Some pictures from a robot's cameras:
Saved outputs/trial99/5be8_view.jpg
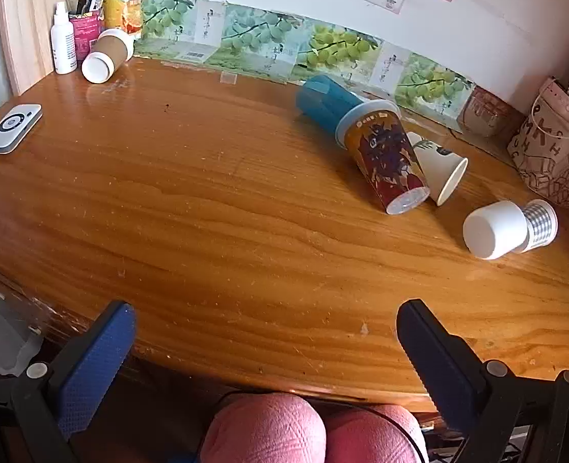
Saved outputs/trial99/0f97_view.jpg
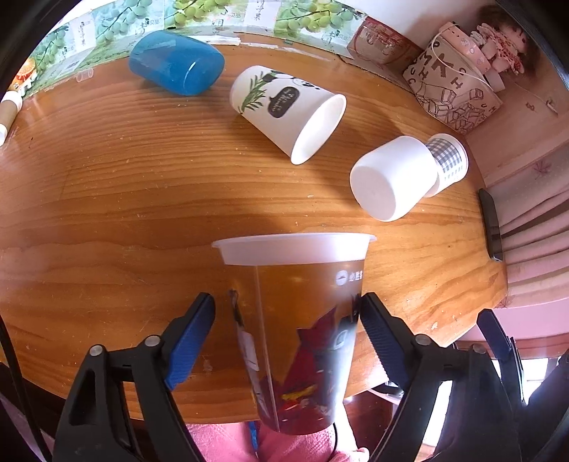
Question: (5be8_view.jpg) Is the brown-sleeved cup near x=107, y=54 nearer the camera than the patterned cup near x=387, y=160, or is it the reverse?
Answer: The patterned cup.

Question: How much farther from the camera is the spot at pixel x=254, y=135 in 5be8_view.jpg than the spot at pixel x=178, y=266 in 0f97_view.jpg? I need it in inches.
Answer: 9.3 inches.

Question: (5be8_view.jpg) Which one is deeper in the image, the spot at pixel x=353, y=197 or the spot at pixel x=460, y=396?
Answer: The spot at pixel x=353, y=197.

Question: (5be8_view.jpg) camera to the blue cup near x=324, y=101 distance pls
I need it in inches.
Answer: Approx. 15.1 inches.

